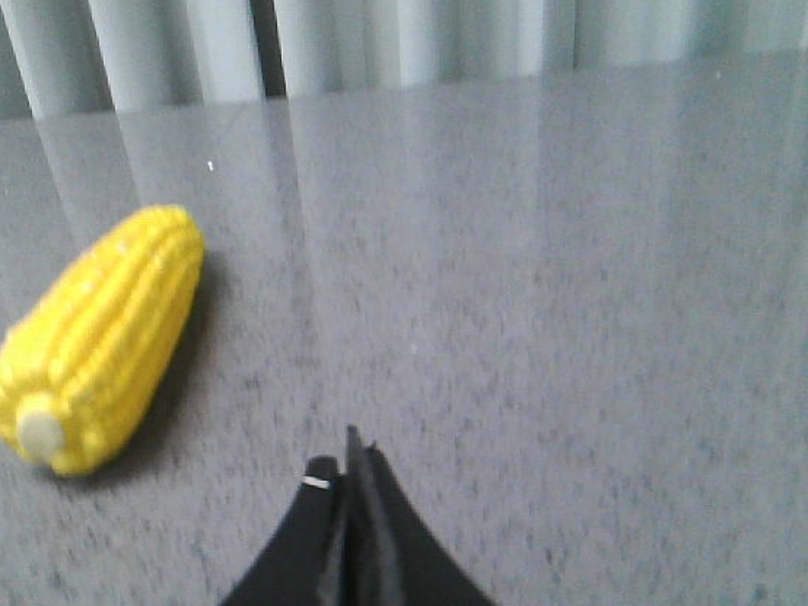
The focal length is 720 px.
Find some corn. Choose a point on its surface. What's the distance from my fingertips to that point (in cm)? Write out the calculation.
Where the fingertips would meet: at (354, 509), depth ≈ 11.7 cm
Corn: at (73, 373), depth ≈ 22.1 cm
Forward = object depth − fingertip depth = 22.1 − 11.7 = 10.4 cm
Right of the fingertips ≈ -8.3 cm
Down from the fingertips ≈ -1.3 cm
Distance = √(forward² + right² + down²) = √(10.4² + (-8.3)² + (-1.3)²) = 13.4 cm
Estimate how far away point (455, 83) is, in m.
0.70
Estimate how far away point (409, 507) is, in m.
0.09
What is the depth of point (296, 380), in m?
0.28
